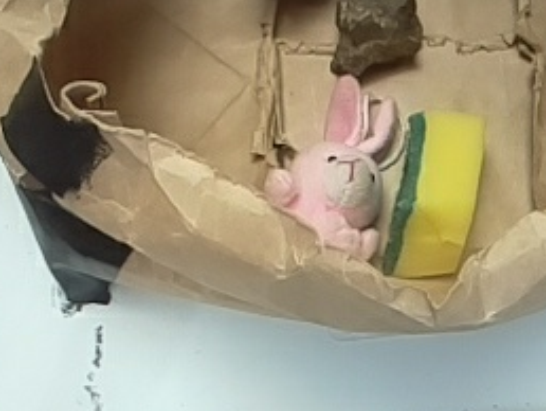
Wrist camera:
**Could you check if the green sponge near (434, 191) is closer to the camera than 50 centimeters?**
yes

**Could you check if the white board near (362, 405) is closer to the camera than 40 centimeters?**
yes

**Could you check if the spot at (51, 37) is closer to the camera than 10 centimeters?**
no

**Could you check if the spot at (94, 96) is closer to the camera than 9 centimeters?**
no

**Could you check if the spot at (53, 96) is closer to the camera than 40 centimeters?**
yes

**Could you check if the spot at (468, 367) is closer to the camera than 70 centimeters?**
yes

